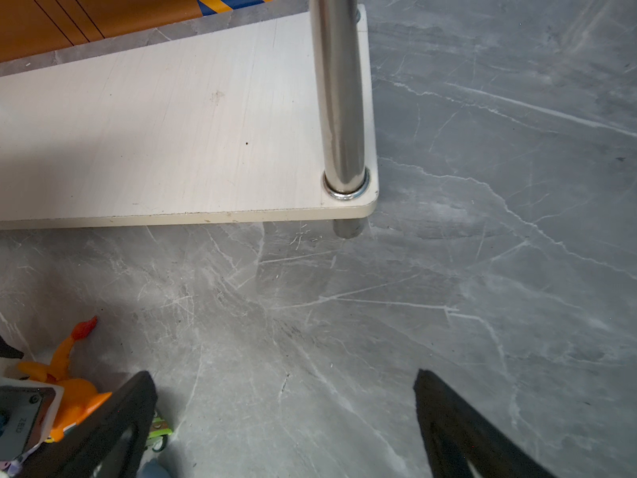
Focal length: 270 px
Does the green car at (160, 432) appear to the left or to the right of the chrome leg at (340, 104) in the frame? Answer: left
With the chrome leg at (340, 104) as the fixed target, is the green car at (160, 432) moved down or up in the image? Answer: up
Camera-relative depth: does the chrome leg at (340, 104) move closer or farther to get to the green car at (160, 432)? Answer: farther
